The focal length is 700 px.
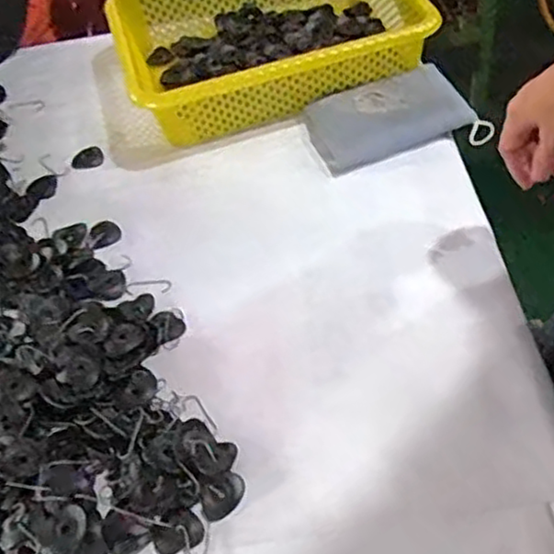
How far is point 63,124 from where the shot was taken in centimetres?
88.2

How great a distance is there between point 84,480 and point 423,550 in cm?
26.6

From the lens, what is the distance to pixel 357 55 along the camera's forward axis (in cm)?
77.1

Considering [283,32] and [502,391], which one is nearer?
[502,391]

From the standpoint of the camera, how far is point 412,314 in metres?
0.63

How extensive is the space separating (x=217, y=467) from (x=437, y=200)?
345mm

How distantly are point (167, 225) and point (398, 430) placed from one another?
1.107 ft

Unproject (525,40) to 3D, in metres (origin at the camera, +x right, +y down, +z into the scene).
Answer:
(0.547, -0.520, 1.492)

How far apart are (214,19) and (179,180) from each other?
26.8 cm

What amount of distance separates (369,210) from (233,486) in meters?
0.32

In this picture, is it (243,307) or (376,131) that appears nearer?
(243,307)

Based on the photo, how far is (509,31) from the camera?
1.47 m

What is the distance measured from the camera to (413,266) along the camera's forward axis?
2.178 feet

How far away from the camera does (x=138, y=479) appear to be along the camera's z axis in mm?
554

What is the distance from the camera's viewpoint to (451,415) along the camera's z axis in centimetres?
56.0

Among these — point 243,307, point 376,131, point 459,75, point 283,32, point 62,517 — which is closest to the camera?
point 62,517

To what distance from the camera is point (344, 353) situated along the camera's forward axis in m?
0.61

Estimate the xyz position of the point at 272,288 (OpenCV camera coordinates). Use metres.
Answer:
(-0.004, 0.011, 0.671)

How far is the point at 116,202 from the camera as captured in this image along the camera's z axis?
79.0 centimetres

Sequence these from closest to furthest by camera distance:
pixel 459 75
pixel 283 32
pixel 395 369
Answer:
1. pixel 395 369
2. pixel 283 32
3. pixel 459 75

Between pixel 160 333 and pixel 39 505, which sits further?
pixel 160 333

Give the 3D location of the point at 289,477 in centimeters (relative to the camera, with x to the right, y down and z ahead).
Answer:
(1.1, 15.4, 54.3)

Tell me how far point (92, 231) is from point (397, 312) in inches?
13.20
